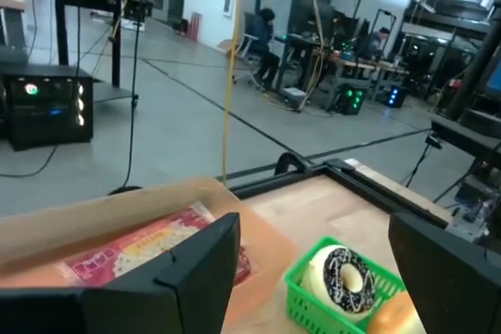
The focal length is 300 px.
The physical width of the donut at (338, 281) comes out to 7.9 centimetres.
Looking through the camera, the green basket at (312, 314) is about 31.4 centimetres away.
